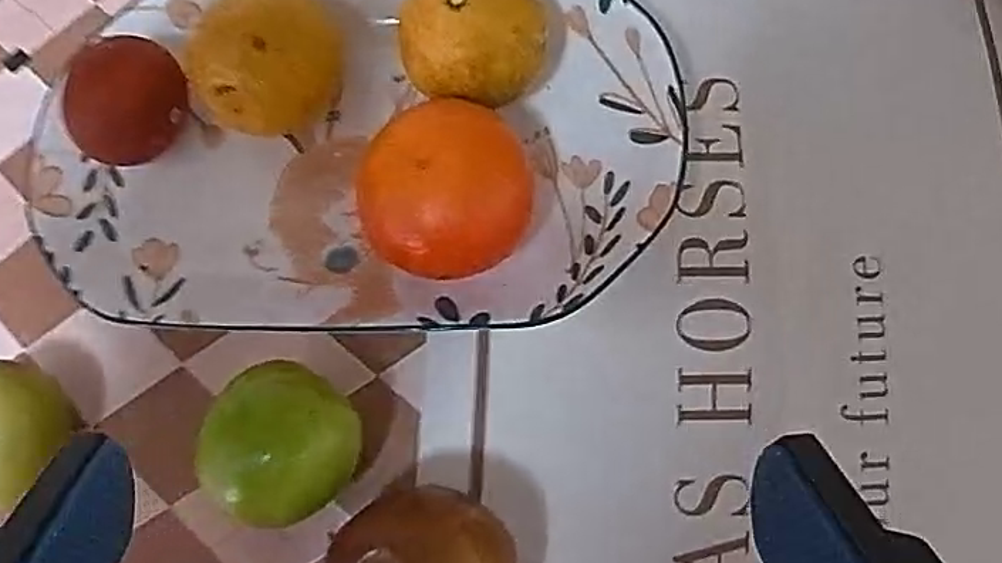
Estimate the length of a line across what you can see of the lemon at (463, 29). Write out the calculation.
Actual span ≈ 5.4 cm
Edge pixels: (400, 20), (547, 43)
Apparent span = √((547 - 400)² + (43 - 20)²) = 149 px
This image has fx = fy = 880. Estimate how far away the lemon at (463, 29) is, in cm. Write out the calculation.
Distance from the camera = focal length × actual span / apparent span = 880 × 5.4 / 149 = 31.9 cm
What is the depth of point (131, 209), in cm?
36.5
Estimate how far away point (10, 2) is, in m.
0.432
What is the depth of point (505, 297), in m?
0.314
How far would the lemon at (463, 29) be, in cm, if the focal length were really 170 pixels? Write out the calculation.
Distance from the camera = focal length × actual span / apparent span = 170 × 5.4 / 149 = 6.2 cm
